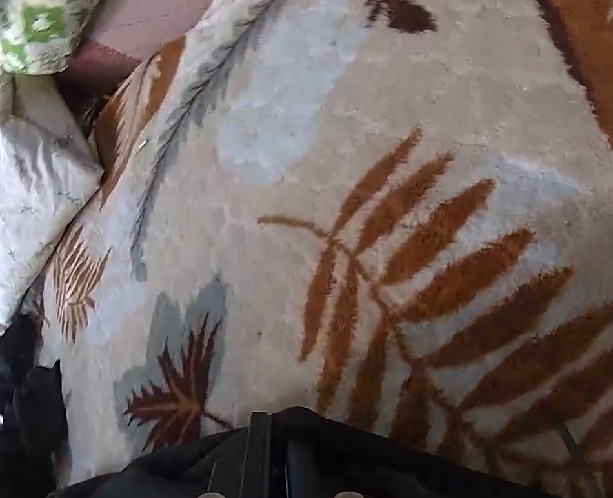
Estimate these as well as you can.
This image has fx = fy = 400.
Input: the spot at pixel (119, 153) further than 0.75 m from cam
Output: no
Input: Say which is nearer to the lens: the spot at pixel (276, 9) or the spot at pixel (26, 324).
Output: spot at pixel (276, 9)
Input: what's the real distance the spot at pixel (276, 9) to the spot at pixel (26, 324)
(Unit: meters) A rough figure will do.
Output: 0.54
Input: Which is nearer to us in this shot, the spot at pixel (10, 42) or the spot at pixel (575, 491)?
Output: spot at pixel (575, 491)
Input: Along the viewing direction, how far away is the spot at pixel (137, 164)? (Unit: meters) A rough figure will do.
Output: 0.30
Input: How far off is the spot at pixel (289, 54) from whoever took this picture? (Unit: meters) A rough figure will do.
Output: 0.19
